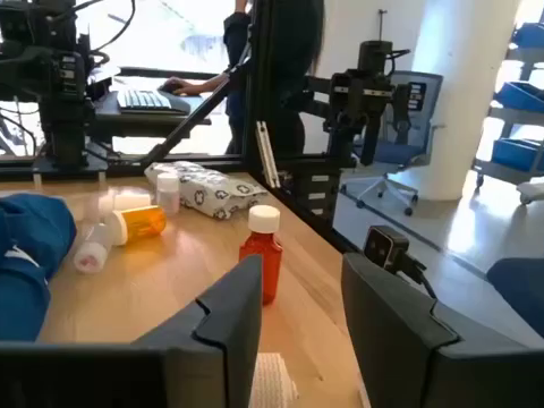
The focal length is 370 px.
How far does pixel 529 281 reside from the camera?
3.442ft

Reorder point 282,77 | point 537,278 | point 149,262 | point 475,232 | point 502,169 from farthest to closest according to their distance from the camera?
point 502,169
point 475,232
point 537,278
point 282,77
point 149,262

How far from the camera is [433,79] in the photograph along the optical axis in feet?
10.077

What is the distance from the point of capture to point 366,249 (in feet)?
1.610

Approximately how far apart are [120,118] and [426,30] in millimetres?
3072

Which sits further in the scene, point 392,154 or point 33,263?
point 392,154

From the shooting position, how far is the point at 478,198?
146.23 inches

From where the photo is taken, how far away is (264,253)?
1.199ft

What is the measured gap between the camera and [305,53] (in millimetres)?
829

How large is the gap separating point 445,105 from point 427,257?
1.473 metres

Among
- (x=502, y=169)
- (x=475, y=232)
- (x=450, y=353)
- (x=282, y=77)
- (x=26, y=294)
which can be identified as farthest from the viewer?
(x=502, y=169)

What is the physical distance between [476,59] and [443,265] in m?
1.796

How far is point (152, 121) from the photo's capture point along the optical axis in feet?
3.258

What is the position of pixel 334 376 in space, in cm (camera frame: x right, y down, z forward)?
(5.4, 15.0, 31.8)

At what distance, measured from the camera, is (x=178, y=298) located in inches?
15.37

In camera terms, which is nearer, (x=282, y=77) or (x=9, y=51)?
(x=9, y=51)

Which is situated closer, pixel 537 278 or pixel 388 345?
pixel 388 345

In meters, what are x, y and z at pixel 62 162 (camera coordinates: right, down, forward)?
(-0.392, -0.078, 0.672)

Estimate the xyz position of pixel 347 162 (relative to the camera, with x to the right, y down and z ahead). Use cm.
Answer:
(19.1, -10.5, 94.3)

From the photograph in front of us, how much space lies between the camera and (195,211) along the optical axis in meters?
0.606

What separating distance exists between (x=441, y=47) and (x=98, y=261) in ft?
11.201

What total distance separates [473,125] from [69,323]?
356.1cm

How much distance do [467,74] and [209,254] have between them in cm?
326.9
